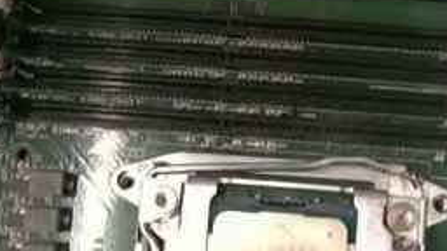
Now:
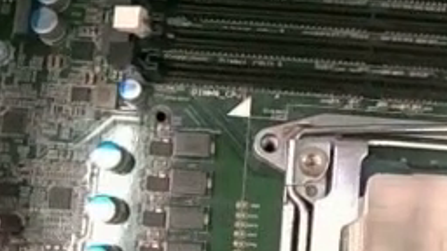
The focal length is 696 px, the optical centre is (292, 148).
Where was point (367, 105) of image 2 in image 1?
[223, 143]
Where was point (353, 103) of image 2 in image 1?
[209, 141]
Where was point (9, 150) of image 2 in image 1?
out of view
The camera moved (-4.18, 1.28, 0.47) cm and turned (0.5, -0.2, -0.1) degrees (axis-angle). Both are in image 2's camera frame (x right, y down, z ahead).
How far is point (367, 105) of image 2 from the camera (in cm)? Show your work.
In image 1: (223, 143)
Lens distortion: small
Without the rotation = (223, 143) rotated by (-0.5, 0.2, 0.1) degrees = (225, 149)
Shift in x = 225 − 367 = -142 px
Pixels from centre = 225 − 292 = -67 px
Depth = (focal length × move right − pixels from centre × move ahead) / shift = (696 × (-4.18) − (-67) × 0.47) / (-142) = (-2909.28 − (-31.49)) / (-142) = -2877.79 / (-142) = 20.3 cm
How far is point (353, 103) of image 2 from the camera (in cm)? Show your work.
In image 1: (209, 141)
Lens distortion: small
Without the rotation = (209, 141) rotated by (-0.5, 0.2, 0.1) degrees = (211, 147)
Shift in x = 211 − 353 = -142 px
Pixels from centre = 211 − 292 = -81 px
Depth = (focal length × move right − pixels from centre × move ahead) / shift = (696 × (-4.18) − (-81) × 0.47) / (-142) = (-2909.28 − (-38.07)) / (-142) = -2871.21 / (-142) = 20.2 cm
